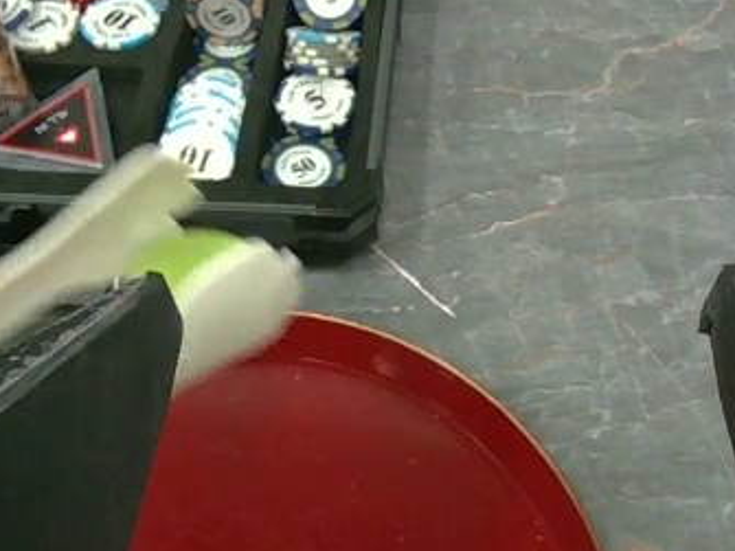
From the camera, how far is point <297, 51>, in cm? 48.1
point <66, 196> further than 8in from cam yes
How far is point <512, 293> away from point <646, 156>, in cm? 11.8
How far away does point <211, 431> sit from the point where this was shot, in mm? 422
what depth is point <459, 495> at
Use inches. 15.8
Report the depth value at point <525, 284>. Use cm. 46.2
